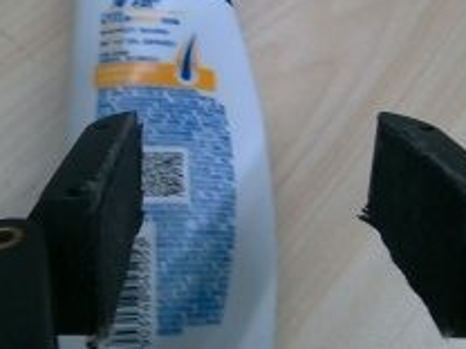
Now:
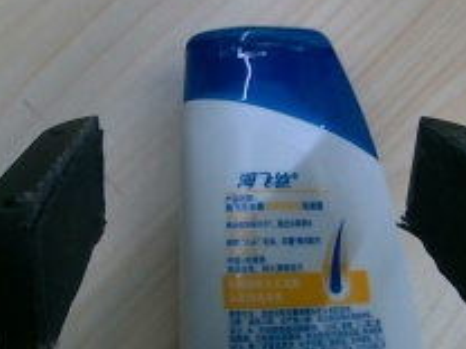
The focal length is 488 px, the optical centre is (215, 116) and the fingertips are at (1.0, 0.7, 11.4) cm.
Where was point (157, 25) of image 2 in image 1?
out of view
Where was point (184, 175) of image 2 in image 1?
[73, 11]
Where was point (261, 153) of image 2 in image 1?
out of view
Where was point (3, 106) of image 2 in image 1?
out of view
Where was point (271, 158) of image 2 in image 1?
out of view
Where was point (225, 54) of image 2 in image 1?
out of view
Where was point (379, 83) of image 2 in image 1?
out of view
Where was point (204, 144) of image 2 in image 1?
out of view
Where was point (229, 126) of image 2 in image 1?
out of view
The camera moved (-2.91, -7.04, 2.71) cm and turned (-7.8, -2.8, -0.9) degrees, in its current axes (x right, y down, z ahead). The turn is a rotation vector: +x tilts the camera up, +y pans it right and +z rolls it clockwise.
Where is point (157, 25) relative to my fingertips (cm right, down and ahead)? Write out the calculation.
In image 1: out of view, so can't triangulate
Estimated depth ≈ 16.7 cm
Right of the camera = (x − centre x) × depth ÷ focal length = (157 − 215) × 16.7 ÷ 488 = -2.0 cm
Down from the camera = (y − centre y) × depth ÷ focal length = (25 − 116) × 16.7 ÷ 488 = -3.1 cm
From the fingertips = (right, down, depth) − fingertips = (-2.0, -3.1, 16.7) − (1.0, 0.7, 11.4) = (-3.0, -3.8, 5.3) cm
Between the fingers? no
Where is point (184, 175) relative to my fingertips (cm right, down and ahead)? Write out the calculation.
In image 1: (73, 11)
Lens distortion: small
Corrected for the turn = (73, 11) rotated by (7.8, 2.8, 0.9) degrees = (96, -61)
Shift in y = -61 − 175 = -236 px
Pixels from centre = -61 − 116 = -177 px
Depth = (focal length × move down − pixels from centre × move ahead) ÷ shift = (488 × (-7.04) − (-177) × 2.71) ÷ (-236) = (-3435.52 − (-479.67)) ÷ (-236) = -2955.85 ÷ (-236) = 12.5 cm
Right of the camera = (x − centre x) × depth ÷ focal length = (184 − 215) × 12.5 ÷ 488 = -0.8 cm
Down from the camera = (y − centre y) × depth ÷ focal length = (175 − 116) × 12.5 ÷ 488 = 1.5 cm
From the fingertips = (right, down, depth) − fingertips = (-0.8, 1.5, 12.5) − (1.0, 0.7, 11.4) = (-1.8, 0.8, 1.1) cm
Between the fingers? maybe
